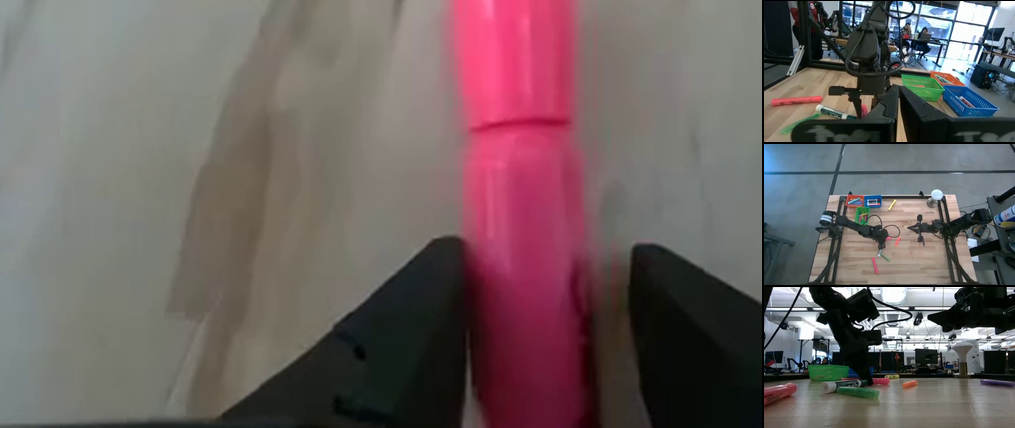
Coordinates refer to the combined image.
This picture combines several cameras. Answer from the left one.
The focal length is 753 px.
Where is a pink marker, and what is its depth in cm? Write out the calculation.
Location: (521, 161)
Edge pixels: (466, 244), (584, 238)
Apparent size = sqrt((584 - 466)^2 + (244 - 238)^2) = 118 px
True size: about 1.7 cm
Distance from the camera = focal length * true size / apparent size = 753 * 1.7 / 118 = 10.8 cm
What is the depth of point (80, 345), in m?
0.110
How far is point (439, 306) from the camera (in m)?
0.083
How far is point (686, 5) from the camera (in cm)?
12.2
